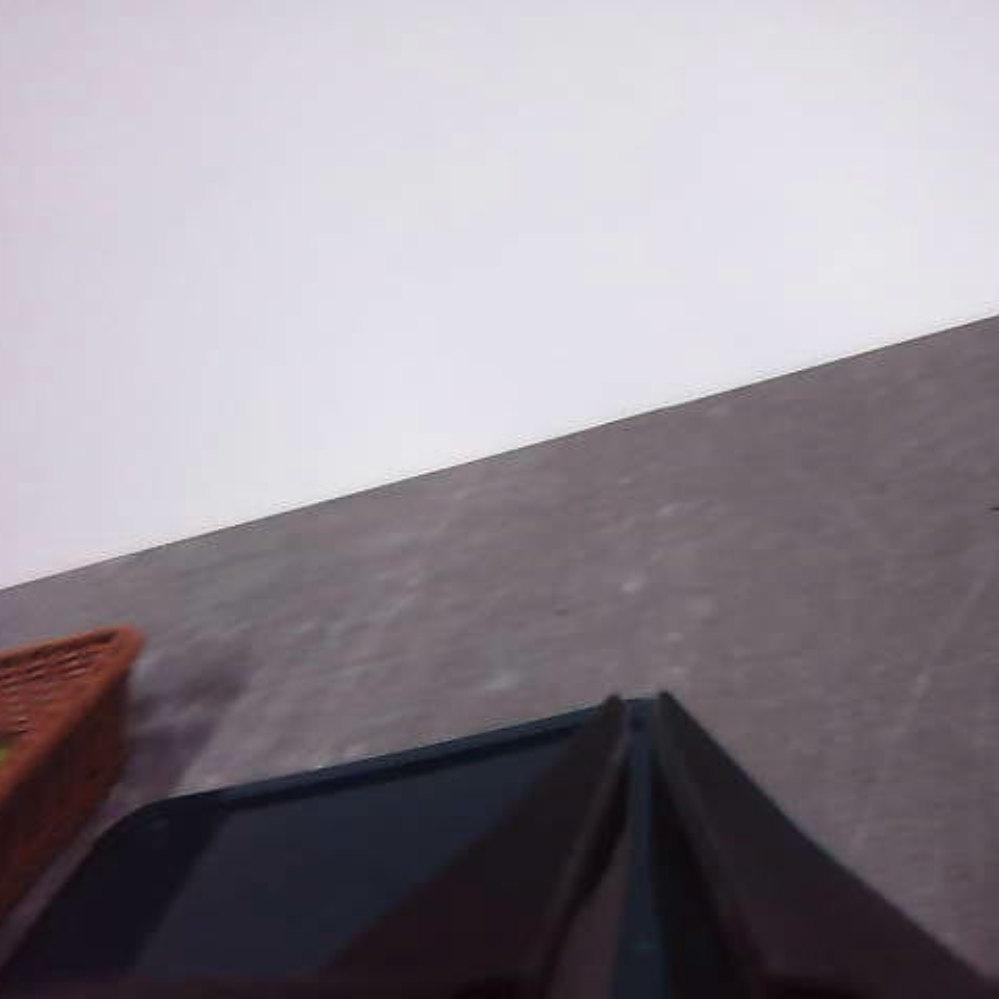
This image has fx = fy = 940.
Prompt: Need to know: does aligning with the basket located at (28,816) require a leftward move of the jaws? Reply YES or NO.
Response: YES

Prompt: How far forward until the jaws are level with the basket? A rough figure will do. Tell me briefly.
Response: The basket: 22 cm.

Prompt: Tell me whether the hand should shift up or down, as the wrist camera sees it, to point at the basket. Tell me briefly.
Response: Looks like down.

